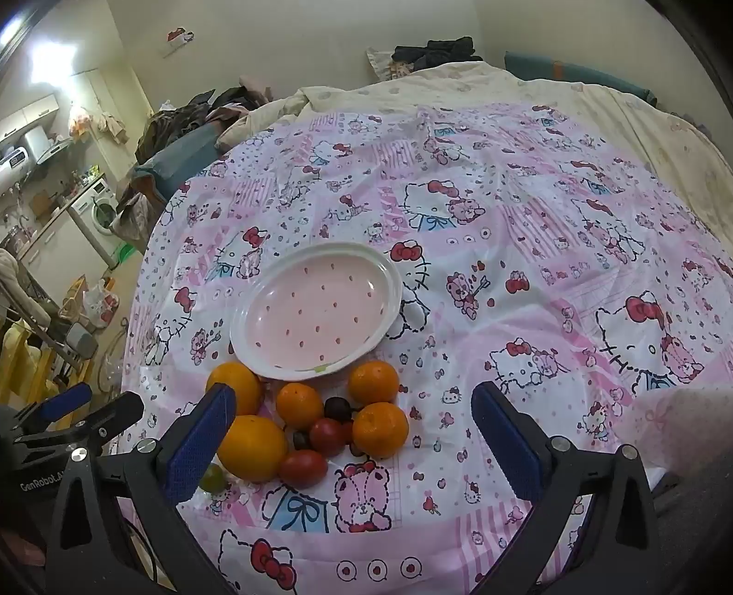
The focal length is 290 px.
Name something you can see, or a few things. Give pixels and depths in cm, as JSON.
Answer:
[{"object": "empty pink plate", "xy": [315, 310], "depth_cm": 33.1}, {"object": "bed", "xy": [527, 237], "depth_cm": 30.7}, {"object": "oranges", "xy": [251, 447], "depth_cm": 18.8}]

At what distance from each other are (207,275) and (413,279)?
1.026 ft

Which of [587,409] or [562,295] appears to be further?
[562,295]

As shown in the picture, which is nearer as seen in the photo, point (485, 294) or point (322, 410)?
point (322, 410)

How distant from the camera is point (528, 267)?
28.4cm

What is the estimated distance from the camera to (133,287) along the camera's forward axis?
1508mm

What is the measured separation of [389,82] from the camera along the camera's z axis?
41.93 inches

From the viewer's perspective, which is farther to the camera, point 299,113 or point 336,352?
point 299,113

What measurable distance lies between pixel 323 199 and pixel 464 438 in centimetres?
42.5

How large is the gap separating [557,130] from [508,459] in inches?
30.72

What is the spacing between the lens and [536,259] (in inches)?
11.22

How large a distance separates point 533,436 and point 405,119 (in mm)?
848

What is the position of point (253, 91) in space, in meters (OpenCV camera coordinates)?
(-0.538, -1.021, 1.048)

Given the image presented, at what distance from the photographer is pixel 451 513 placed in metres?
0.144

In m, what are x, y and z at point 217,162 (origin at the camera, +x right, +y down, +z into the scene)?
(-0.363, -0.336, 0.577)

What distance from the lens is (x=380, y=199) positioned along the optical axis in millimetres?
445

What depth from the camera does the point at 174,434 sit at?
0.065 metres

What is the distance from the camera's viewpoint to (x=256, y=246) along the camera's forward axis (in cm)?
43.3
